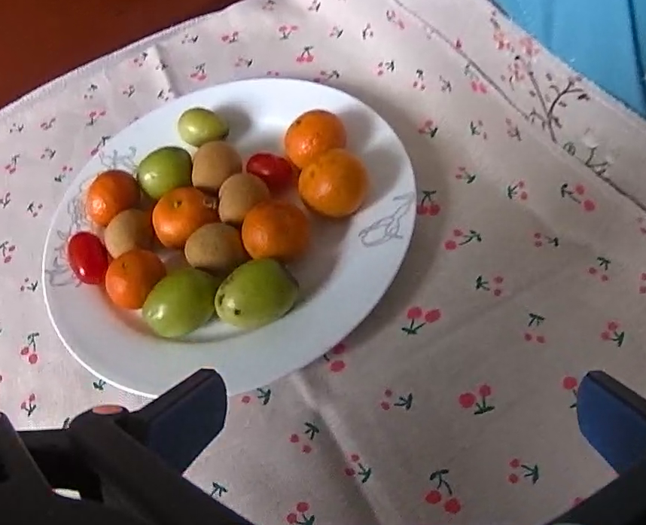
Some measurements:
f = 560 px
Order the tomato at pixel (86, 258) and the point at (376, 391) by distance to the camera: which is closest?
The point at (376, 391), it seems.

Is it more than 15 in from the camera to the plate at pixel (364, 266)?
no

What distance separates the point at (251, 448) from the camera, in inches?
Close to 8.8 in.

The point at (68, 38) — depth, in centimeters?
Roughly 37.4 cm from the viewpoint.

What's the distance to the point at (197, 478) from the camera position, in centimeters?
The point at (197, 478) sits about 21.9 cm away.

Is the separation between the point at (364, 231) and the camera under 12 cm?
no

